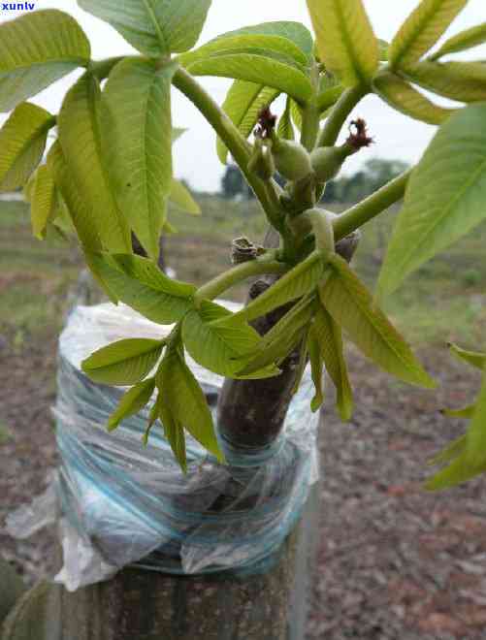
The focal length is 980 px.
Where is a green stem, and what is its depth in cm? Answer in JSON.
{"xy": [231, 143], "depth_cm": 29.9}
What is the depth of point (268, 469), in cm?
40.6
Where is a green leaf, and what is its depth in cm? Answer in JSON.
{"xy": [140, 145], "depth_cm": 27.2}
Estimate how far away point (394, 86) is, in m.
0.28
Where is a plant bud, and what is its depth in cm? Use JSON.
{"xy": [291, 159], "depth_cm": 29.3}
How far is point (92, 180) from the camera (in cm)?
28.0
